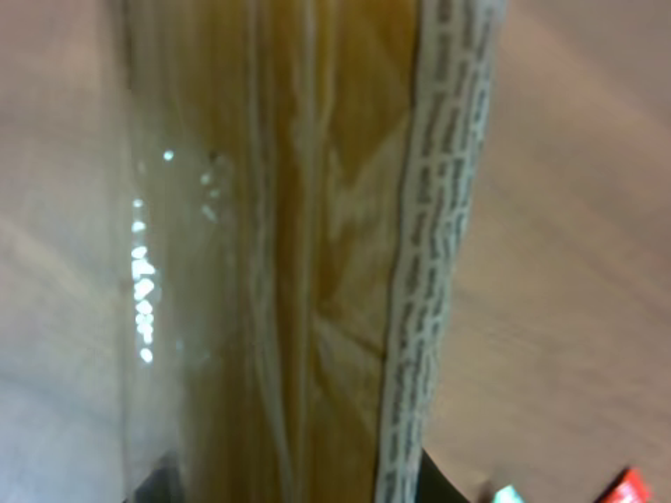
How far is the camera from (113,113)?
0.972ft

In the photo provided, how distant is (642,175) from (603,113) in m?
0.069

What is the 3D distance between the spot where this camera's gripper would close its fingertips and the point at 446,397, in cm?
29.1

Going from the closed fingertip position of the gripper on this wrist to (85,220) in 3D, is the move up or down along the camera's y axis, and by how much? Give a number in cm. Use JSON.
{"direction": "up", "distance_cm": 5.5}

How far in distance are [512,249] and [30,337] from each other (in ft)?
1.186

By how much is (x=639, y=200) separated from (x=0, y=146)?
517 millimetres

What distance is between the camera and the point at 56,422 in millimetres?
274

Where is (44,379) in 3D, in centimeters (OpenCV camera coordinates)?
(-18.4, 8.1, 27.4)

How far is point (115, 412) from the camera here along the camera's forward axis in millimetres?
285

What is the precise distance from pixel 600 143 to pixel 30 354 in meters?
0.483

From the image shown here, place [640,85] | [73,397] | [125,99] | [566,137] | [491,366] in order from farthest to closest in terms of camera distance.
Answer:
[640,85], [566,137], [491,366], [125,99], [73,397]

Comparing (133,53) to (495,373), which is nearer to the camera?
(133,53)

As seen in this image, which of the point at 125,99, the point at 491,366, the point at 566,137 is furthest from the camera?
the point at 566,137

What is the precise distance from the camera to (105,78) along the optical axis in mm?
295

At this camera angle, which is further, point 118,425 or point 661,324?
point 661,324

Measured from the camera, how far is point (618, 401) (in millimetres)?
410

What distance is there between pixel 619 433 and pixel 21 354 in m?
0.474

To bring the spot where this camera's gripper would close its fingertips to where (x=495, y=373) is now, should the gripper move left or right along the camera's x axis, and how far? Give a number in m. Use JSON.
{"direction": "right", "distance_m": 0.135}

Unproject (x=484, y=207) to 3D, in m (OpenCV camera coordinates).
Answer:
(0.121, -0.036, 0.380)

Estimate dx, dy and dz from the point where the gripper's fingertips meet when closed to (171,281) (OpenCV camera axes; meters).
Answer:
(-0.106, -0.014, 0.208)

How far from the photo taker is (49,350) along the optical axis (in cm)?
27.5

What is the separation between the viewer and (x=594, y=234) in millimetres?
413

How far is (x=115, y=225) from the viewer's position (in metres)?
0.293

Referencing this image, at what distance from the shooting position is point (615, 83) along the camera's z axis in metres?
0.428

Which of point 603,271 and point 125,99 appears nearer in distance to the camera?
point 125,99

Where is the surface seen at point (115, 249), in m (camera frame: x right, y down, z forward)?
(-0.146, -0.001, 0.292)

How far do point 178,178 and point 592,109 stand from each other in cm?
36.5
